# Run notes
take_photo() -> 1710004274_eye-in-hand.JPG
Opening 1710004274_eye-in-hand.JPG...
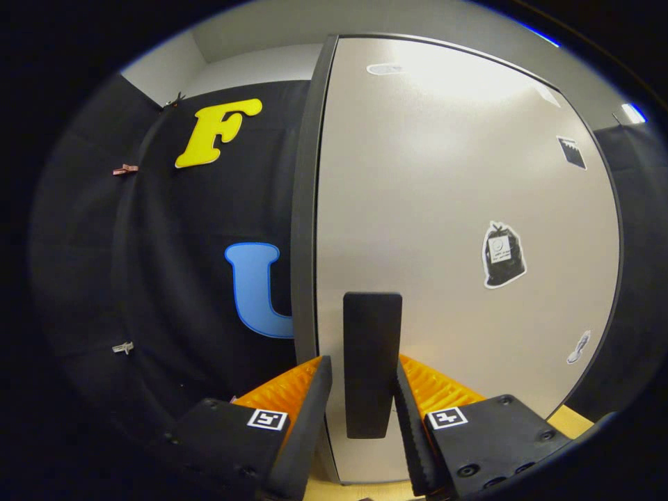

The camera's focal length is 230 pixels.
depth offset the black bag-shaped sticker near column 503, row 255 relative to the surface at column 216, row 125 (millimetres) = -479
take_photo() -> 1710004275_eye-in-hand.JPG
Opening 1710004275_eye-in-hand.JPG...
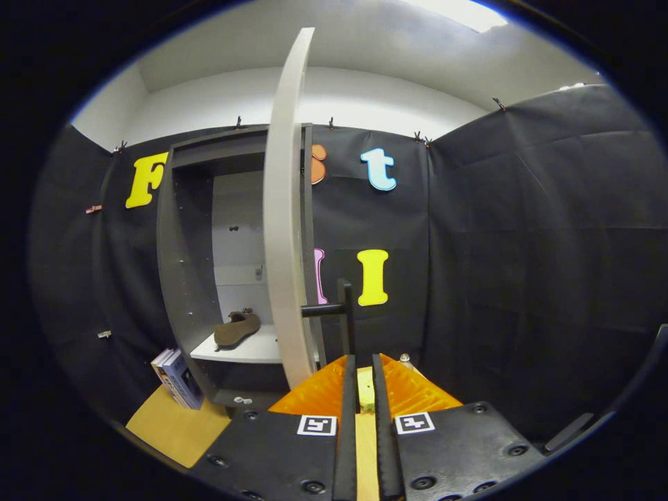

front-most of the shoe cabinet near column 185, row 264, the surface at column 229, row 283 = shoe cabinet near column 185, row 264
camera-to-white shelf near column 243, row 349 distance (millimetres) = 515
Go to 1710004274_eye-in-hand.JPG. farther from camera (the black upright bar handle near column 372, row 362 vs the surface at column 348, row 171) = surface at column 348, row 171
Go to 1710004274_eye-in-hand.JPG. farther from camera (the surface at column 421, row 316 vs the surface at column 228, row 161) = surface at column 228, row 161
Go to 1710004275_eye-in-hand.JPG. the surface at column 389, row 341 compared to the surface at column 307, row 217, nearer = surface at column 307, row 217
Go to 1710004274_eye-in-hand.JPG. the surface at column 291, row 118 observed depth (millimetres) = 634
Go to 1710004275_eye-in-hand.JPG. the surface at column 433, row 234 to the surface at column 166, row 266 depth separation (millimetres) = 829
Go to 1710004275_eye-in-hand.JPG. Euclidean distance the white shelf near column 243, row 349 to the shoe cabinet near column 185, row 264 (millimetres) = 306
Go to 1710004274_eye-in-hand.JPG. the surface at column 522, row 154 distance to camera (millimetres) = 133
